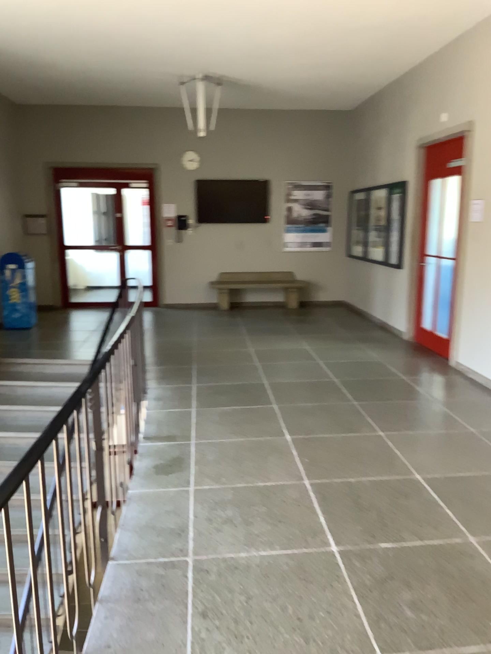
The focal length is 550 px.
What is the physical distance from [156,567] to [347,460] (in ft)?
4.99

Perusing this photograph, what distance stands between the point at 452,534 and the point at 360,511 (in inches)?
18.3

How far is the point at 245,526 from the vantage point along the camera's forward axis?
2801 mm

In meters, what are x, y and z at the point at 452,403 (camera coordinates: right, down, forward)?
(1.75, 0.70, 4.59)

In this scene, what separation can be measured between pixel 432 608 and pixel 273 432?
1.91m

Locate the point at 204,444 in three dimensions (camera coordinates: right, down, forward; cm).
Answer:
(-28, 86, 379)

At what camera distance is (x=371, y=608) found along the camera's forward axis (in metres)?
2.21

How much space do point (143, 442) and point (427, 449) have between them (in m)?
1.94

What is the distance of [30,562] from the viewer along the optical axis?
1.68 metres

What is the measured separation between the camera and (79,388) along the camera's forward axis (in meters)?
2.23

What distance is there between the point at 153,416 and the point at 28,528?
260 cm

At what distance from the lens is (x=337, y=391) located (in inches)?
192

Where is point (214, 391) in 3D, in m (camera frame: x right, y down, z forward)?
(-0.26, 0.63, 4.89)

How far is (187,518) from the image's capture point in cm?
288

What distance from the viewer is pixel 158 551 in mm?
2590

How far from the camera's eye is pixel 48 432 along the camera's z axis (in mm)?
1828

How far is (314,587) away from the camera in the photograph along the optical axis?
2336 mm
